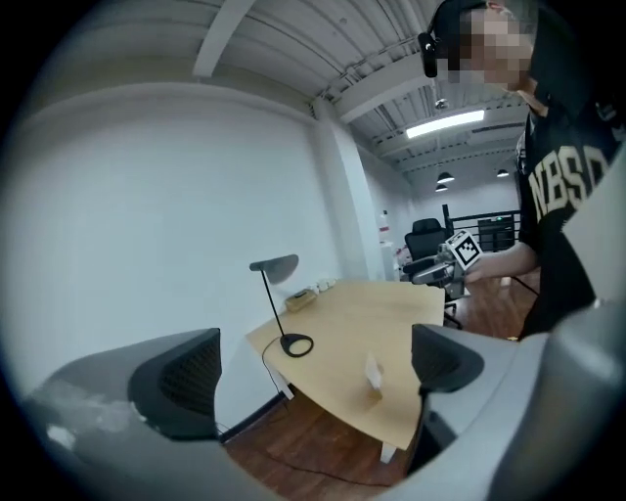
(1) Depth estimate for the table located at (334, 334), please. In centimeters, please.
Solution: 71.1
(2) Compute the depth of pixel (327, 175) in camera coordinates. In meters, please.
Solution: 1.557
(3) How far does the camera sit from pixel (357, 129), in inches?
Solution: 83.6
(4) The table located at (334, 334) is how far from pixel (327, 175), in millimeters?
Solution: 1561
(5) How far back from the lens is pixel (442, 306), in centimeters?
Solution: 61.8
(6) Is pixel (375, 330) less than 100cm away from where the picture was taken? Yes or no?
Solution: Yes.
